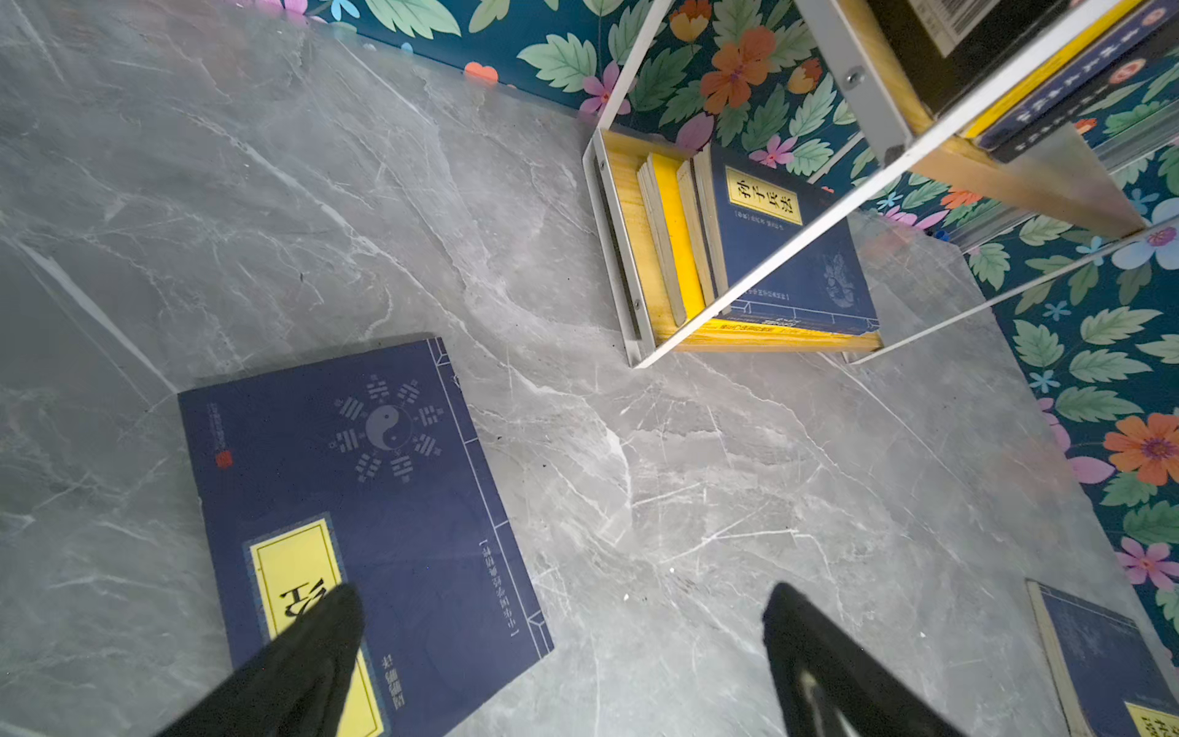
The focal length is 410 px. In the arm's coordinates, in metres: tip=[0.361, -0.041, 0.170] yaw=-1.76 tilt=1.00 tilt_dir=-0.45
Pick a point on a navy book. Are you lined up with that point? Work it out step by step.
Navy book: at (382, 499)
Spot straight below the gripper: (455, 610)
Gap right in the picture ≈ -0.045 m
Gap up in the picture ≈ 0.049 m
Picture right, in the arm's axes = (cos(yaw), sin(yaw)) = (cos(-1.76), sin(-1.76)) = (-0.188, -0.982)
Picture up, in the arm's axes = (-sin(yaw), cos(yaw)) = (0.982, -0.188)
Move = gap right × picture right + gap up × picture up = -0.045 × (-0.188, -0.982) + 0.049 × (0.982, -0.188) = (0.057, 0.035) m
New position = tip + move = (0.361, -0.041) + (0.057, 0.035) = (0.418, -0.006) m
Length of the move = √(0.057² + 0.035²) = 0.067 m
Lined up (within 0.02 m)? 0.067 ≥ 0.02, so no
